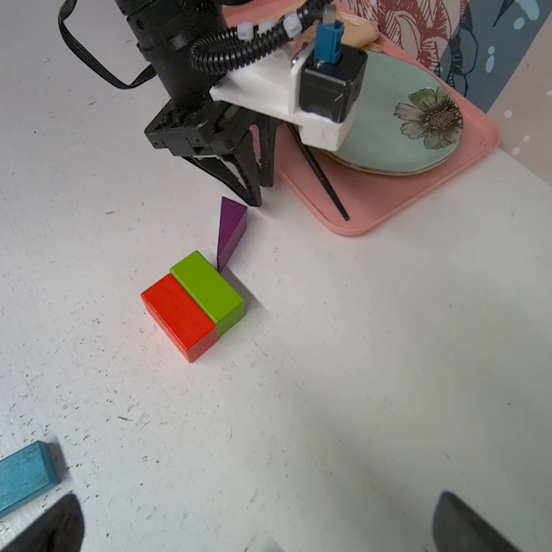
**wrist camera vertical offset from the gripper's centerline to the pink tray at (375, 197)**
2.2 centimeters up

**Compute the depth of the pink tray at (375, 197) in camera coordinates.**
37.0 centimeters

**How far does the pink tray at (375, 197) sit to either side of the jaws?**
11.8 centimeters to the right

